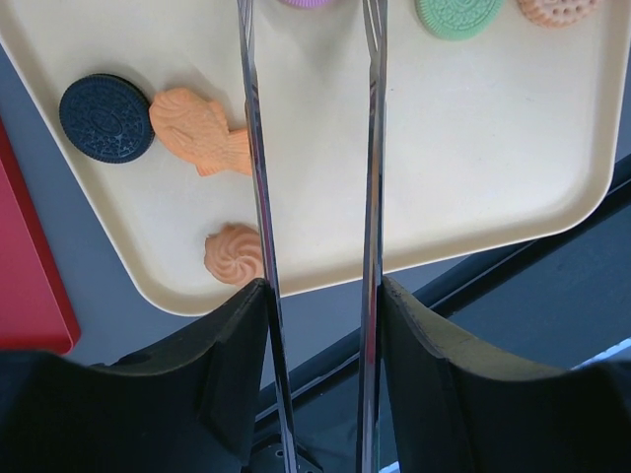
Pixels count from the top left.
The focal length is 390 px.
How long is a straight line from the fingertips to the fish-shaped orange cookie at x=189, y=123? Roughly is fine.
12 cm
whats the distance to the small ridged orange cookie at x=550, y=14 from the gripper fingers
Roughly is fine.
18 cm
